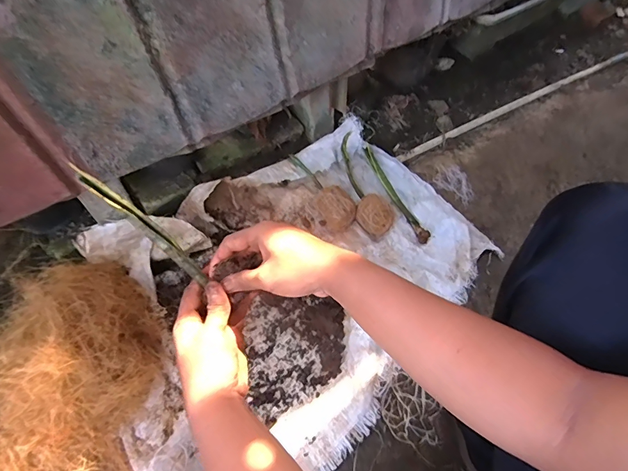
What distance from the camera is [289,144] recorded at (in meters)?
1.012

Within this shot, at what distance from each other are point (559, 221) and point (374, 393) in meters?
0.469

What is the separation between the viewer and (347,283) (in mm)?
382

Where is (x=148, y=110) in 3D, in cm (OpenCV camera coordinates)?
(-25.4, -19.4, 61.4)

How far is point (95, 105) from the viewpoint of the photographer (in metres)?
0.571

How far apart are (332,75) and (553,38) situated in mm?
867

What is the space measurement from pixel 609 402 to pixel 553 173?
0.826 m

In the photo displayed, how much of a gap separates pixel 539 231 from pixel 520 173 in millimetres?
671

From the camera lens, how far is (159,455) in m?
0.633

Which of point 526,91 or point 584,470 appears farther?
point 526,91

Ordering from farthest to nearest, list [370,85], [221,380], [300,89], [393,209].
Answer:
[370,85] → [393,209] → [300,89] → [221,380]

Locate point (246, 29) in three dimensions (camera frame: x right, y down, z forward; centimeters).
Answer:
(-10.5, -32.9, 62.2)

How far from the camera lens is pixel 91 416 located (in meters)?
0.603

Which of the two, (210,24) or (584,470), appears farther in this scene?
(210,24)

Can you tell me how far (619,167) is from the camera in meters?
0.962

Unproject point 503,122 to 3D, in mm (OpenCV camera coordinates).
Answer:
(533, -318, 1063)

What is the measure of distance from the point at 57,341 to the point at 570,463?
0.642 meters

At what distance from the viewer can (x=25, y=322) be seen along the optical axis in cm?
60.5

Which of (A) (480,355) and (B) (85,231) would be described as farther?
(B) (85,231)

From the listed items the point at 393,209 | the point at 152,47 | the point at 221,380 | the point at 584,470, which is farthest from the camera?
the point at 393,209

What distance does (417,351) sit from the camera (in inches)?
14.29

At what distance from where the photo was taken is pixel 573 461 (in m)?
0.303

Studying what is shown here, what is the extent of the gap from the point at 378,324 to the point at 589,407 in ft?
0.583
